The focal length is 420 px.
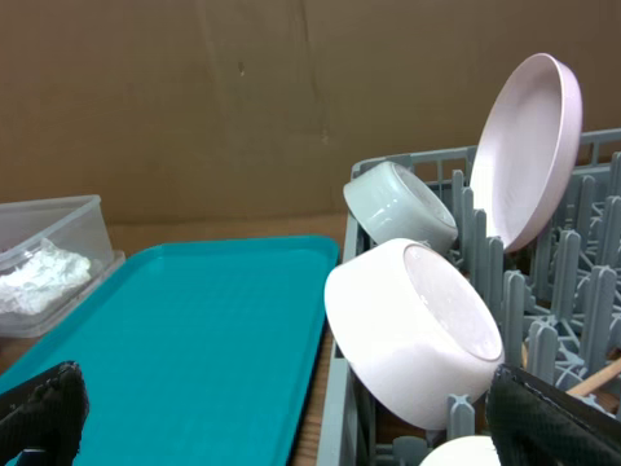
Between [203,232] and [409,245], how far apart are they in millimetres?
471

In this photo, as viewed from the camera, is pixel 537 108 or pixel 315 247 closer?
pixel 537 108

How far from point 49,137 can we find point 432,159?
65.7cm

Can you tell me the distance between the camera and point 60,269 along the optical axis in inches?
19.79

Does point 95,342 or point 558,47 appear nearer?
point 95,342

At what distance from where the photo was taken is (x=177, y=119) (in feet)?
2.11

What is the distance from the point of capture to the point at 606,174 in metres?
0.49

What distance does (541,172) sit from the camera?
367 mm

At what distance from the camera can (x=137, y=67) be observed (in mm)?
619

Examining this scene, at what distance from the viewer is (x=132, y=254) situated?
636 mm

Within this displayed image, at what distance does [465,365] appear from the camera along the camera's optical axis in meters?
0.22

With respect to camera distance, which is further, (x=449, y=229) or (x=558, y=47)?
(x=558, y=47)

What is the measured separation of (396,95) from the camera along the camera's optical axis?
556mm

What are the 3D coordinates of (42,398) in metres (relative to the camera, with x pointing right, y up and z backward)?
(-0.051, -0.031, -0.076)

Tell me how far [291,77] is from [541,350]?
462mm

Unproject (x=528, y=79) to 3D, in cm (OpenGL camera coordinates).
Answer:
(20.5, 14.5, -40.6)

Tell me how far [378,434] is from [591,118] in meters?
0.46
